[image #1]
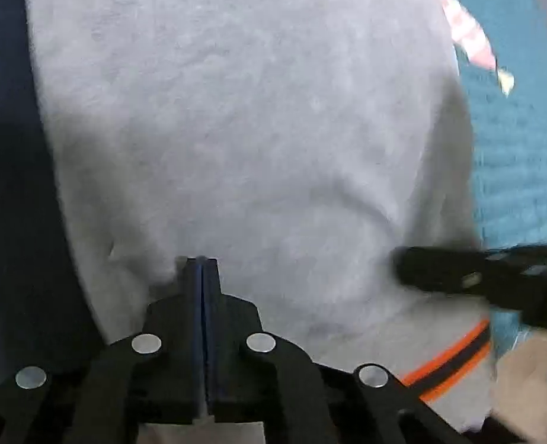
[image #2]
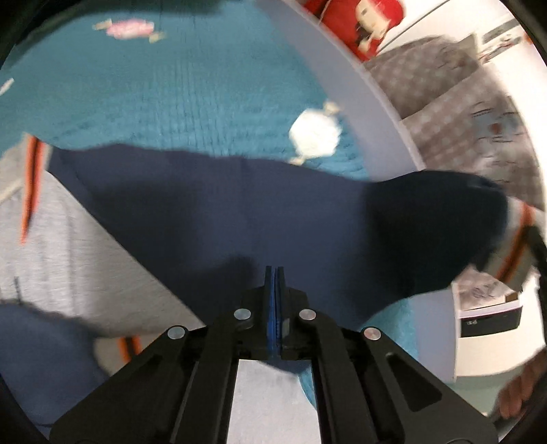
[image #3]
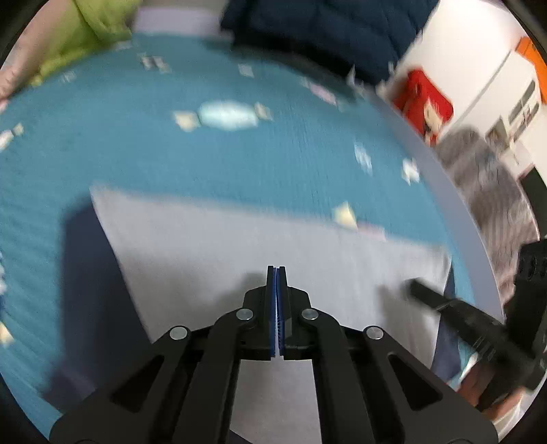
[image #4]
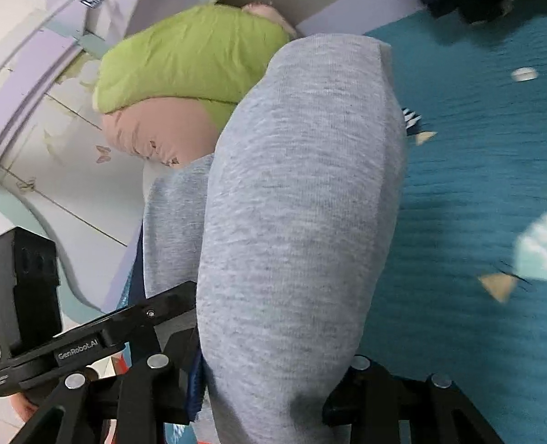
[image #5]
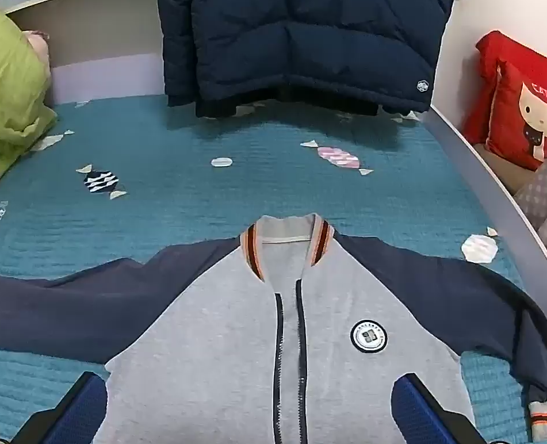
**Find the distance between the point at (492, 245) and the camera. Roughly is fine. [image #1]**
0.25 m

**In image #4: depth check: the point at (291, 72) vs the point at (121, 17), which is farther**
the point at (121, 17)

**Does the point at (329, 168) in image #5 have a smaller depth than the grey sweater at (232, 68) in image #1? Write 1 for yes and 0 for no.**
0

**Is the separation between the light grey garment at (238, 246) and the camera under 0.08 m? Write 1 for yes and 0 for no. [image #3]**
0

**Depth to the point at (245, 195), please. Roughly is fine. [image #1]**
0.14 m

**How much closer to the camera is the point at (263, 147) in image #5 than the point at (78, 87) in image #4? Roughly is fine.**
0.20 m

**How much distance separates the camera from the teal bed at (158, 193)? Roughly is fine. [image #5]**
0.66 m

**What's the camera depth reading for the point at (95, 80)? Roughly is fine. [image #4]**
1.05 m

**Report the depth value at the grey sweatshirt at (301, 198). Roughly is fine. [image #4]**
0.07 m

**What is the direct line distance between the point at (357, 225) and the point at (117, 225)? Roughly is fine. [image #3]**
0.28 m

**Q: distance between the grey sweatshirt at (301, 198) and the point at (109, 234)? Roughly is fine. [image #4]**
1.26 m

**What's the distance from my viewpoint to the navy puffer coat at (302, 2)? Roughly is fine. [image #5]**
0.61 m

